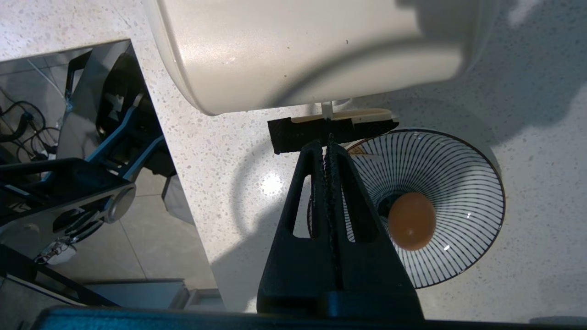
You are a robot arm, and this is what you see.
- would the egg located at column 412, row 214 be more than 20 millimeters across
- yes
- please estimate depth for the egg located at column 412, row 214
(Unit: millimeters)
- ~250 millimeters
